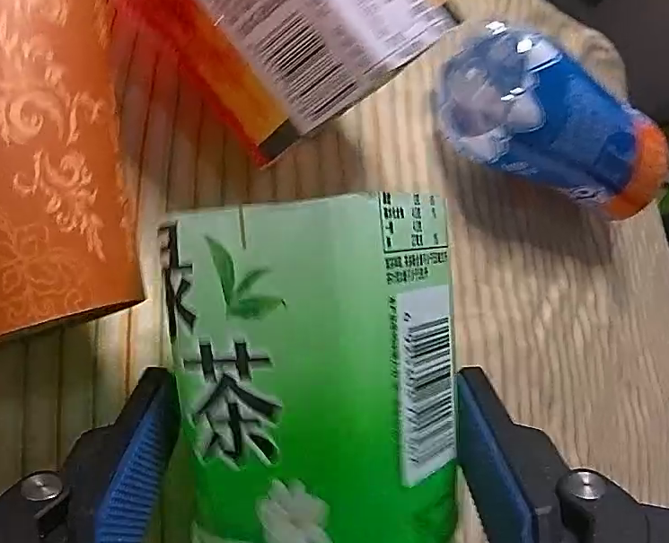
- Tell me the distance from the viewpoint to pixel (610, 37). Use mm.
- Around 483 millimetres.
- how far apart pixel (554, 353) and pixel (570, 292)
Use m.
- That's roughly 0.041 metres.
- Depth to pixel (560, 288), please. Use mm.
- Its depth is about 266 millimetres.
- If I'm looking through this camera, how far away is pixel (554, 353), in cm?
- Close to 24.6 centimetres.
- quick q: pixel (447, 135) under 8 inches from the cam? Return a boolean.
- false
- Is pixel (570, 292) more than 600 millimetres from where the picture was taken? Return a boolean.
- false
